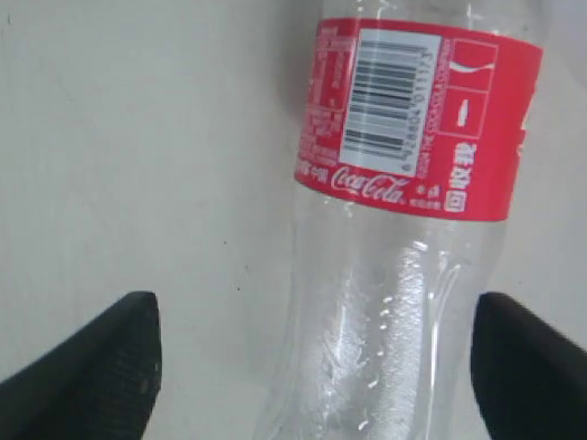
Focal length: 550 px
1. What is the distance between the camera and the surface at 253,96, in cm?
19.5 cm from the camera.
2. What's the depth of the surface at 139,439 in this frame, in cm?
About 11.3 cm from the camera.
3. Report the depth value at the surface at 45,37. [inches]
That's 7.9 in.
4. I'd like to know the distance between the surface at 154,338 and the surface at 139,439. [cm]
I'd say 1.9 cm.
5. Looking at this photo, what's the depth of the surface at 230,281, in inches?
8.3 in or so.
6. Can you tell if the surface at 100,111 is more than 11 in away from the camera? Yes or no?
no
